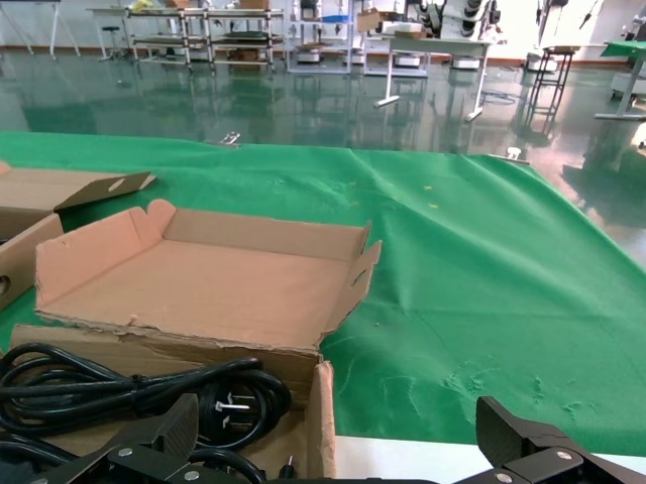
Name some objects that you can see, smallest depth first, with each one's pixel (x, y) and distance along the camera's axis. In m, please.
black power cable: [37, 451], 0.232 m
black power cable: [45, 389], 0.250 m
open cardboard box: [163, 288], 0.352 m
green tablecloth: [487, 280], 0.399 m
open cardboard box: [29, 199], 0.470 m
metal clamp: [230, 139], 0.766 m
white folding table: [478, 49], 2.685 m
open cardboard box: [368, 19], 3.101 m
black stool: [566, 52], 3.301 m

